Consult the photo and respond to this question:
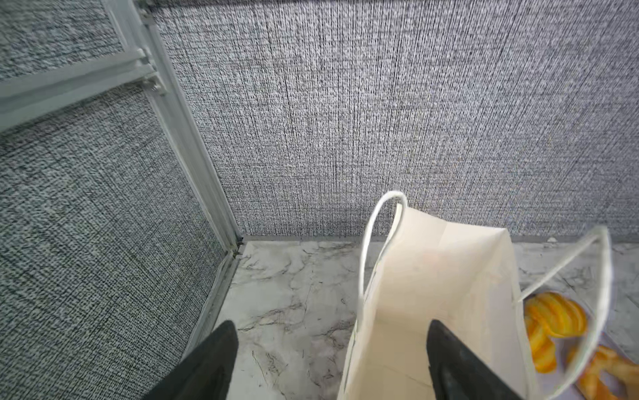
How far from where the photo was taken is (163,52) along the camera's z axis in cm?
35.3

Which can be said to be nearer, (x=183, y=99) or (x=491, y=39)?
(x=491, y=39)

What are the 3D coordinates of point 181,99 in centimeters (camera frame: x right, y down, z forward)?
(-25.5, -17.1, 39.2)

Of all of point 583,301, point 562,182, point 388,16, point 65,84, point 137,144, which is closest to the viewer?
point 65,84

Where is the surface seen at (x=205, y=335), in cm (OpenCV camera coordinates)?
(-23.2, 23.4, 42.4)

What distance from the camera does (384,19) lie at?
328 mm

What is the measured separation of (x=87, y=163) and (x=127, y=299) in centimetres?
18.7

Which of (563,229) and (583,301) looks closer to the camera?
(583,301)

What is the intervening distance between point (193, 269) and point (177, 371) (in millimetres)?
477

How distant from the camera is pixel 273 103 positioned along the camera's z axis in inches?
16.00

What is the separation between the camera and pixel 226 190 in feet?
1.730

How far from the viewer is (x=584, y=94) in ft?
1.252

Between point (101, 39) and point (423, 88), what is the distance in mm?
479

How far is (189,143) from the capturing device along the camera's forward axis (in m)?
0.426

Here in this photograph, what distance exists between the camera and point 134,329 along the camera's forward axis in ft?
1.111

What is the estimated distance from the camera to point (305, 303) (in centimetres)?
44.4

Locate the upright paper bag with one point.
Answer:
(432, 277)

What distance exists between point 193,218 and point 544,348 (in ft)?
2.175
